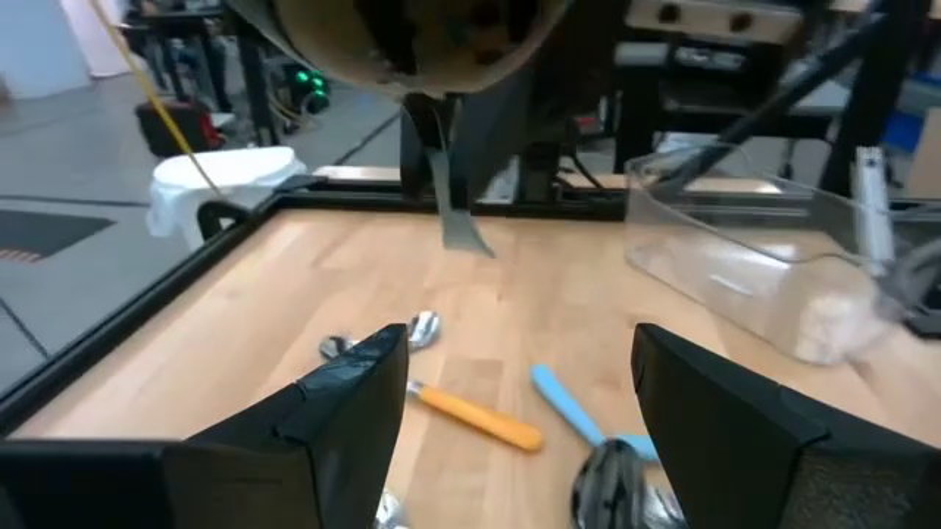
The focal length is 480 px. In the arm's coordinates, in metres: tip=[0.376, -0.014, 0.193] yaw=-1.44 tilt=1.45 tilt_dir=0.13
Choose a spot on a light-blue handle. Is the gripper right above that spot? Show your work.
Light-blue handle: at (553, 391)
Going straight down, the gripper lands: below the image
Gap right in the image ≈ 0.047 m
Gap up in the image ≈ 0.189 m
Image right, in the arm's axes = (cos(yaw), sin(yaw)) = (cos(-1.44), sin(-1.44)) = (0.130, -0.991)
Image up, in the arm's axes = (-sin(yaw), cos(yaw)) = (0.991, 0.130)
Move = gap right * image right + gap up * image up = 0.047 * (0.130, -0.991) + 0.189 * (0.991, 0.130) = (0.193, -0.022) m
New position = tip + move = (0.376, -0.014) + (0.193, -0.022) = (0.569, -0.036) m
Distance to move = sqrt(0.193^2 + (-0.022)^2) = 0.194 m
Lined up (within 0.02 m)? 0.194 >= 0.02, so no
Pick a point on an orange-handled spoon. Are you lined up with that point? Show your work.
Orange-handled spoon: at (515, 432)
Going straight down, the gripper lands: below the image
Gap right in the image ≈ 0.015 m
Gap up in the image ≈ 0.155 m
Image right, in the arm's axes = (cos(yaw), sin(yaw)) = (cos(-1.44), sin(-1.44)) = (0.130, -0.991)
Image up, in the arm's axes = (-sin(yaw), cos(yaw)) = (0.991, 0.130)
Move = gap right * image right + gap up * image up = 0.015 * (0.130, -0.991) + 0.155 * (0.991, 0.130) = (0.156, 0.005) m
New position = tip + move = (0.376, -0.014) + (0.156, 0.005) = (0.532, -0.009) m
Distance to move = sqrt(0.156^2 + 0.005^2) = 0.156 m
Lined up (within 0.02 m)? 0.156 >= 0.02, so no
